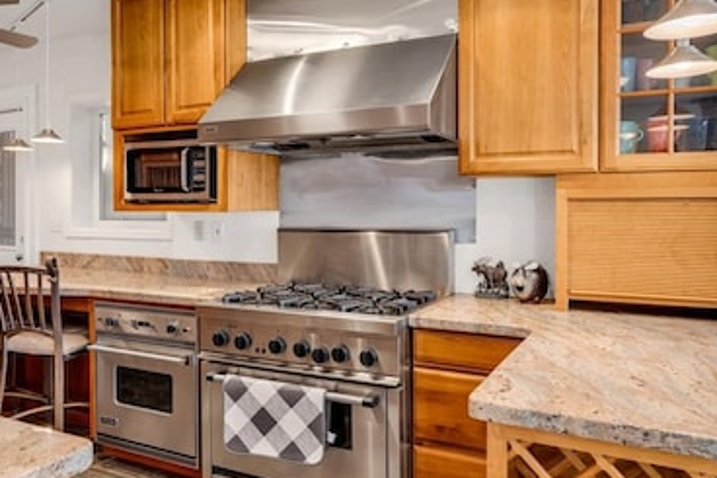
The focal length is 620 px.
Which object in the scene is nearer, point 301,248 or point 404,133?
point 404,133

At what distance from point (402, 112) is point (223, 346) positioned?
1.22 meters

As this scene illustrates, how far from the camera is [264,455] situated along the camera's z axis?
2445 millimetres

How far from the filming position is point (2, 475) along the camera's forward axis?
92cm

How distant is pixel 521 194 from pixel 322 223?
998mm

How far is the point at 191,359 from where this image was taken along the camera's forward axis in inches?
108

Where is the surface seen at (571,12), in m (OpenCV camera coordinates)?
(0.79, -0.84, 2.32)

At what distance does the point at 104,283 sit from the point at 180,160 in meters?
0.78

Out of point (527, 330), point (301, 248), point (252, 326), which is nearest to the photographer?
point (527, 330)

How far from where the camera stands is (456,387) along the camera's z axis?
2.28 metres

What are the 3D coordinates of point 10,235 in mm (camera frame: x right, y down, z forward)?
(-2659, -31, 4539)

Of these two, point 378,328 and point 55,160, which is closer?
point 378,328

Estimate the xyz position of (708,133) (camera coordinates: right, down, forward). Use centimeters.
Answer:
(120, -37, 222)

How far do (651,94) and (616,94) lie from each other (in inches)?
4.4

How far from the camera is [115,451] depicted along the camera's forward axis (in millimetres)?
3095

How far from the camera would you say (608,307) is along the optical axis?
244cm

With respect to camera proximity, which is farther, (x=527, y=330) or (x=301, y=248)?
(x=301, y=248)

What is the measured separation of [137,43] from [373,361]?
6.85 feet

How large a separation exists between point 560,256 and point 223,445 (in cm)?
159

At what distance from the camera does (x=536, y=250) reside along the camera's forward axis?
2.75m

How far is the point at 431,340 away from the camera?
2.32 metres

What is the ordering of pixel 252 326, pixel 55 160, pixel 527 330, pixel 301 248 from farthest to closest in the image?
pixel 55 160
pixel 301 248
pixel 252 326
pixel 527 330

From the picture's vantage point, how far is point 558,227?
2436 mm
